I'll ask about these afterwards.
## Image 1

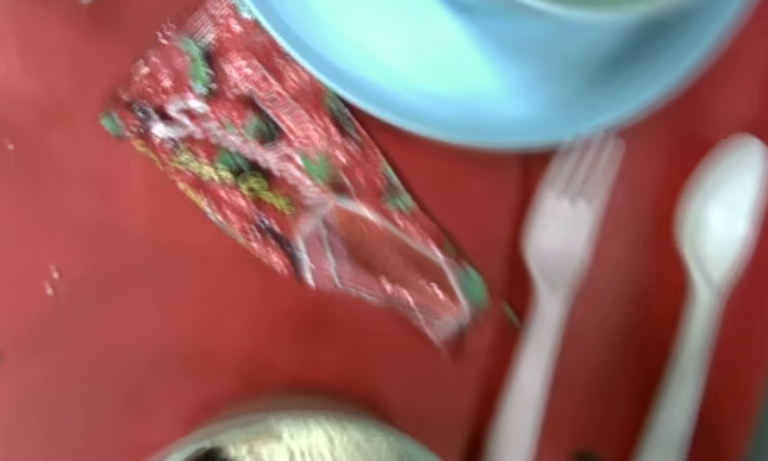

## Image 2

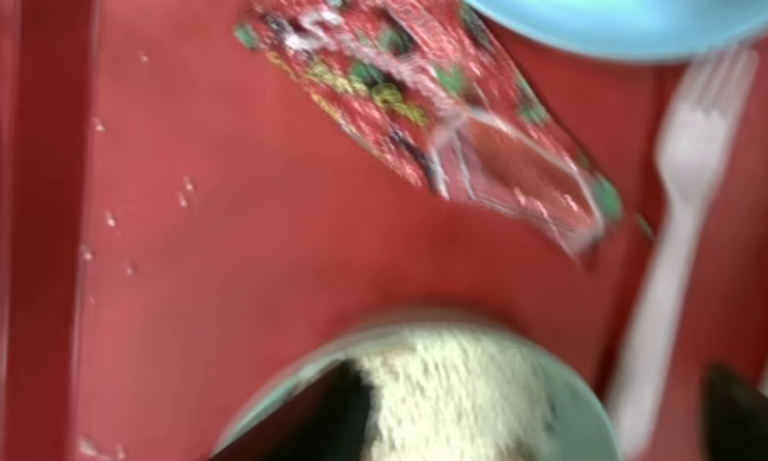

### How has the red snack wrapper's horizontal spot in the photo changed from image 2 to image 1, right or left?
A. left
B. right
A. left

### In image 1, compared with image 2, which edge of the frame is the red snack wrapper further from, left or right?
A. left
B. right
B. right

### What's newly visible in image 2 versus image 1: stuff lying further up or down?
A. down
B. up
A. down

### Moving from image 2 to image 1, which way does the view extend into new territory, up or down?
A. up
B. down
A. up

